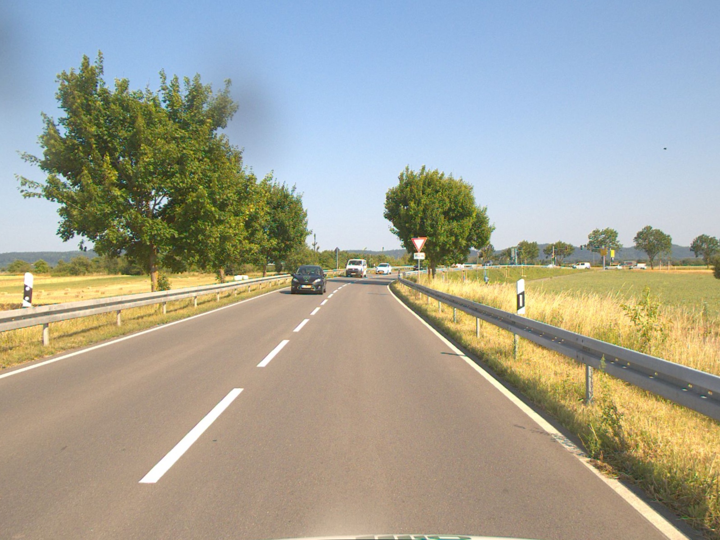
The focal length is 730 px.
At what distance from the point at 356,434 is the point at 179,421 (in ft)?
5.81

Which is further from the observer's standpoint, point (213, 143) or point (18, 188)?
point (213, 143)

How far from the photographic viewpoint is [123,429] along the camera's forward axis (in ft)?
22.2

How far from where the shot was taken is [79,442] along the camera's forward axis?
6.34m

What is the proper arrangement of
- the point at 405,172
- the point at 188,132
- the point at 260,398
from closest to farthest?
the point at 260,398
the point at 188,132
the point at 405,172

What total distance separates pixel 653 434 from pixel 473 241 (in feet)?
171

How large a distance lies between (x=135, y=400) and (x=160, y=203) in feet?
78.2

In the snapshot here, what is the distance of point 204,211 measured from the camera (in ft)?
98.9

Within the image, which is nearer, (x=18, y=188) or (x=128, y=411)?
(x=128, y=411)

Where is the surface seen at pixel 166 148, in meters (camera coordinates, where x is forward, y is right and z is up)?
(28.35, -7.52, 4.50)

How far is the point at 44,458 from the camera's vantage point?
19.0 ft

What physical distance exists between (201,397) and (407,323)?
11357 mm

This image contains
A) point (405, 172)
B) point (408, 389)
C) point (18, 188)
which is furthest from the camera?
point (405, 172)

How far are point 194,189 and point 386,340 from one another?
19022mm

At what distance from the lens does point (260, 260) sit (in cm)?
5800

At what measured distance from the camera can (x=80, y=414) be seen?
24.5 ft

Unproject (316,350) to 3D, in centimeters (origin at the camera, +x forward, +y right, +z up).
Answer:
(1314, -79, -138)

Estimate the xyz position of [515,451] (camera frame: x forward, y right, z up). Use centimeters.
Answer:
(607, 130, -145)

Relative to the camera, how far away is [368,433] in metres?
6.68

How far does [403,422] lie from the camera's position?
7187 mm

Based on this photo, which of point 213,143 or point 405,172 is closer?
point 213,143

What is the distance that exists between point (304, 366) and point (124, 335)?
19.8 feet

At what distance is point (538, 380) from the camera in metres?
9.15
